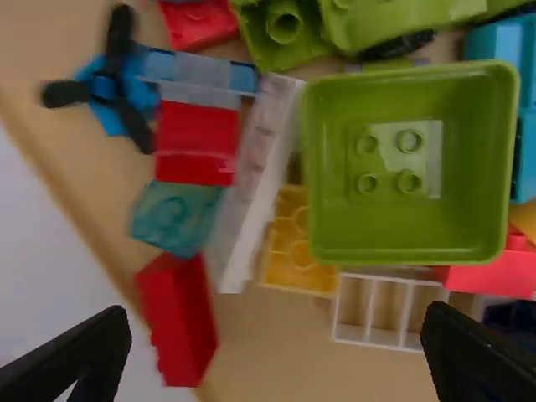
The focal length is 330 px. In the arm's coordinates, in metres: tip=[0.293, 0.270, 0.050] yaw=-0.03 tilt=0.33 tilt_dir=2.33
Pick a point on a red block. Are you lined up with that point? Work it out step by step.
Red block: at (180, 322)
Where the gripper would land: (302, 261)
Error right in the picture ≈ -0.058 m
Error up in the picture ≈ -0.037 m
Picture right, in the arm's axes = (cos(yaw), sin(yaw)) = (cos(-0.03), sin(-0.03)) = (1.000, -0.030)
Picture up, in the arm's axes = (-sin(yaw), cos(yaw)) = (0.030, 1.000)
Move = error right × picture right + error up × picture up = -0.058 × (1.000, -0.030) + (-0.037) × (0.030, 1.000) = (-0.059, -0.035) m
Goal = tip + move = (0.293, 0.270) + (-0.059, -0.035) = (0.234, 0.235) m
Distance to move = √((-0.059)² + (-0.035)²) = 0.069 m
Lined up (within 0.02 m)? 0.069 ≥ 0.02, so no
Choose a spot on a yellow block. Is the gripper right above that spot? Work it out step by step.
Yellow block: at (293, 260)
Where the gripper would land: (302, 261)
Error right in the picture ≈ -0.004 m
Error up in the picture ≈ 0.000 m
Picture right, in the arm's axes = (cos(yaw), sin(yaw)) = (cos(-0.03), sin(-0.03)) = (1.000, -0.030)
Picture up, in the arm's axes = (-sin(yaw), cos(yaw)) = (0.030, 1.000)
Move = error right × picture right + error up × picture up = -0.004 × (1.000, -0.030) + 0.000 × (0.030, 1.000) = (-0.004, 0.000) m
Goal = tip + move = (0.293, 0.270) + (-0.004, 0.000) = (0.289, 0.270) m
Distance to move = √((-0.004)² + 0.000²) = 0.004 m
Lined up (within 0.02 m)? 0.004 < 0.02, so yes
